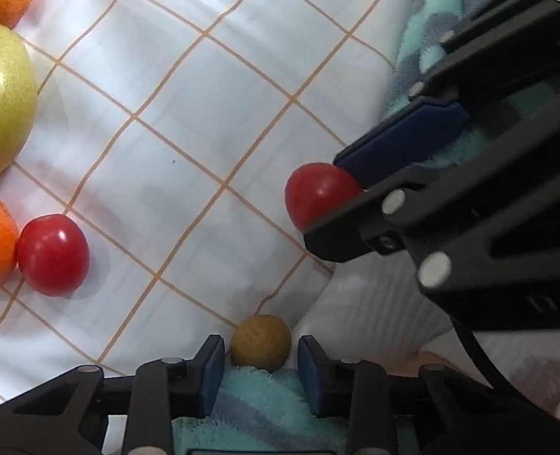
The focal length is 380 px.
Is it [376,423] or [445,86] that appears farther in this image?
[445,86]

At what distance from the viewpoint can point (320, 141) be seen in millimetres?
165

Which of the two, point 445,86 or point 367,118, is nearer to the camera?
point 445,86

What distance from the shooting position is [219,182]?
15.7cm

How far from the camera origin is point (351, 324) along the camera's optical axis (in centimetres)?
15.4

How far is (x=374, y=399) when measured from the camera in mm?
78

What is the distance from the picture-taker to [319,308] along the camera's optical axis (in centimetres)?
16.3

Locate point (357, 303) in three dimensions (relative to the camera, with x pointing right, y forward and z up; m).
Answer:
(0.033, 0.156, -0.031)

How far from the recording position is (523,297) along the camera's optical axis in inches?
1.91

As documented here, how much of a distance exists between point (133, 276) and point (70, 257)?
30mm

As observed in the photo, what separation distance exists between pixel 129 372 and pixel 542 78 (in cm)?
19.1

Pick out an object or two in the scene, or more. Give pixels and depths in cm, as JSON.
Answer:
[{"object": "small brown longan", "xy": [260, 340], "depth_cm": 15.1}]

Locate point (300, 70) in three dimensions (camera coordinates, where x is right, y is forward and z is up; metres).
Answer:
(0.010, 0.162, 0.070)

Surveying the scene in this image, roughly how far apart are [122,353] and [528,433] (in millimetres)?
151

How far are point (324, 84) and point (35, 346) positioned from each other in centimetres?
17.5

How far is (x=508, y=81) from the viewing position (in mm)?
96

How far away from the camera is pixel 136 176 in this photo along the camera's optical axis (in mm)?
150
